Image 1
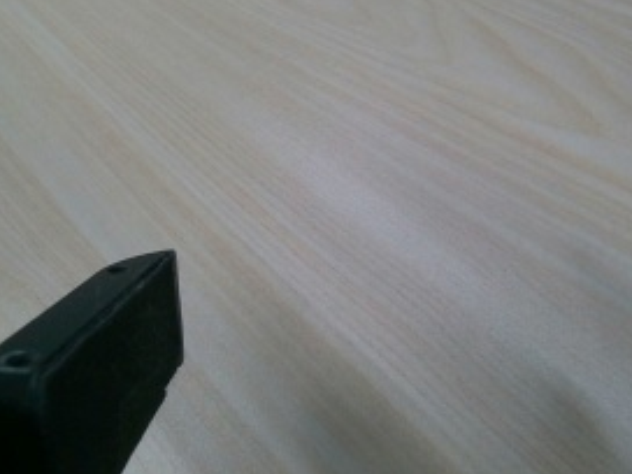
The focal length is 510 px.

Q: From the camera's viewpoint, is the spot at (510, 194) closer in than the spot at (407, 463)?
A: nope
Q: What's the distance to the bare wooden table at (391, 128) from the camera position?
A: 16.2 cm
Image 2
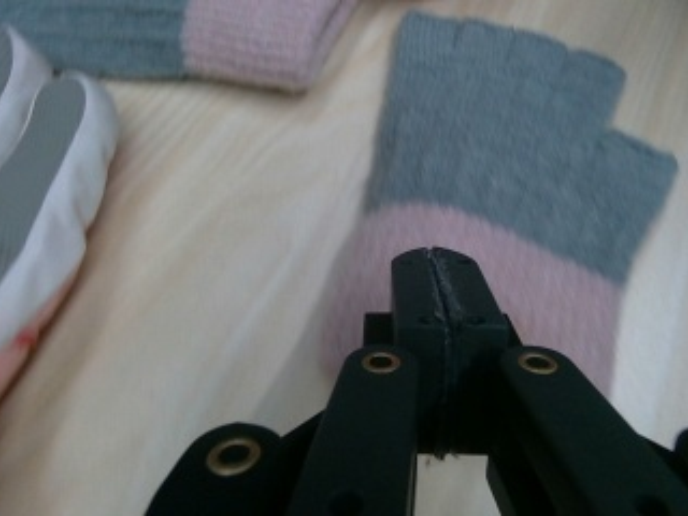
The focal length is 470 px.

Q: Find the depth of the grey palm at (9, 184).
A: 14.5 cm
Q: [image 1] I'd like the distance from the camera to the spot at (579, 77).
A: 16.0 cm
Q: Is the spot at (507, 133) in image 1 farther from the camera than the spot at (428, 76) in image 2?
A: nope
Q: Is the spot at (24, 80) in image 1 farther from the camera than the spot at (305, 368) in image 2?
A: yep
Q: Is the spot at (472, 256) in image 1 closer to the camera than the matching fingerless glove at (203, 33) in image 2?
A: yep
